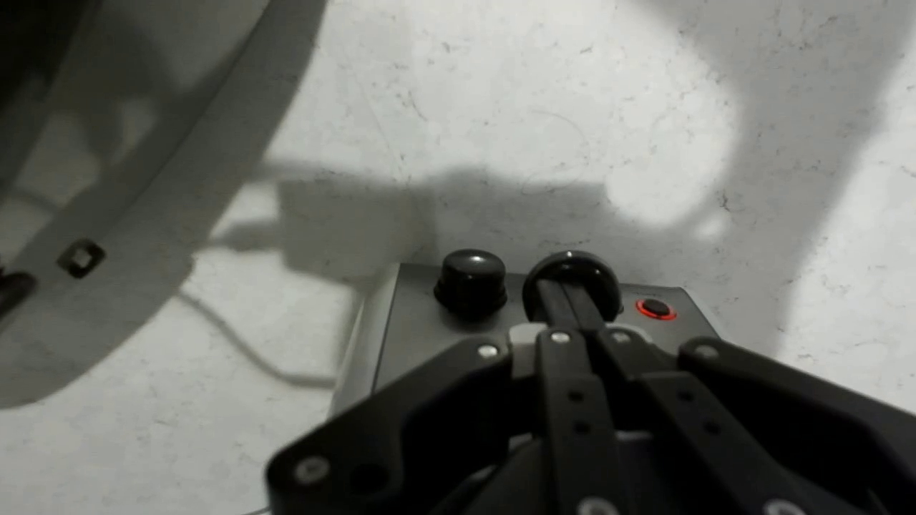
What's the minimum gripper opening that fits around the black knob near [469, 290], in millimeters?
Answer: About 27 millimeters across.
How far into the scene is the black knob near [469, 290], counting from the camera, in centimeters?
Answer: I'd estimate 19.9 centimeters.
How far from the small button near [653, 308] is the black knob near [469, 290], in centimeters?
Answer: roughly 7.8 centimeters
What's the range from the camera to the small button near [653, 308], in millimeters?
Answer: Its depth is about 215 millimeters.
